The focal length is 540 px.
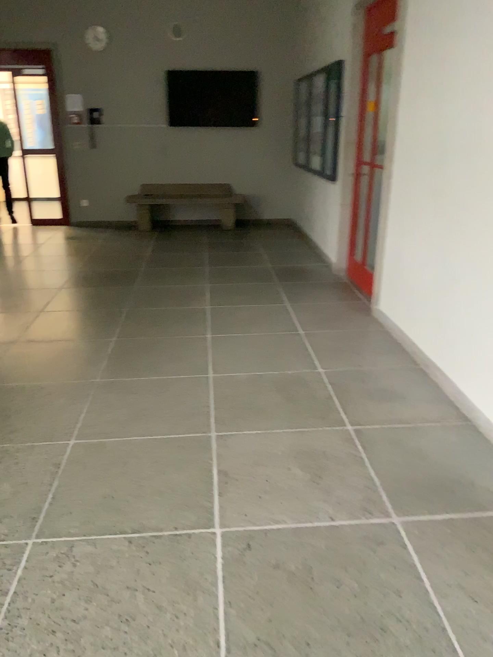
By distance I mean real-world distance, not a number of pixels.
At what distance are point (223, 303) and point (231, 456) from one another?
2.28 meters

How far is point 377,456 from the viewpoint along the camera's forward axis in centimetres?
249

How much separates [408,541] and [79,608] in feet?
3.79

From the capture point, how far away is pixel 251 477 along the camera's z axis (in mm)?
2355

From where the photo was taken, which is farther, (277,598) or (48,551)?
(48,551)

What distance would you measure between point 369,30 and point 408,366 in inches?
100

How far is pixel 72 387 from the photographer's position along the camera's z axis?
3160 millimetres

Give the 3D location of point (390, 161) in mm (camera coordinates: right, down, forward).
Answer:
(1039, -1145, 3898)

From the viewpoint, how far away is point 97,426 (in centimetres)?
276

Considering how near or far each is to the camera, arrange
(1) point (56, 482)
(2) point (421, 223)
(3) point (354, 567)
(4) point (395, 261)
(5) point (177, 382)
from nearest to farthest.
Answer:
(3) point (354, 567)
(1) point (56, 482)
(5) point (177, 382)
(2) point (421, 223)
(4) point (395, 261)

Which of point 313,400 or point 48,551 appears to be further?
point 313,400

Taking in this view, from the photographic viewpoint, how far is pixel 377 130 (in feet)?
13.5

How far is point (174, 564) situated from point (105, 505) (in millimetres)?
440

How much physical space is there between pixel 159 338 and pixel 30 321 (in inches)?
44.4

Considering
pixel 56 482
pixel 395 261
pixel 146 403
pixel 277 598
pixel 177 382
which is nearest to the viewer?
pixel 277 598

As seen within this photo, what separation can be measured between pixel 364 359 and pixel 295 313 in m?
0.98

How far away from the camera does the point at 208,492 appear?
7.41ft

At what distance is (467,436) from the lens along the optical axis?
2.67 m

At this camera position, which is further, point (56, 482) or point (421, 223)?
point (421, 223)

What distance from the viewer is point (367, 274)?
4.49 m

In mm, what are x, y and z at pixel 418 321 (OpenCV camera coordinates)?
(1127, -3, 3539)

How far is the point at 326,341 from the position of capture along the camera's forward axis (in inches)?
150

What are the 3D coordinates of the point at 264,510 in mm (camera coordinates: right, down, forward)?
(75, 750, 2150)
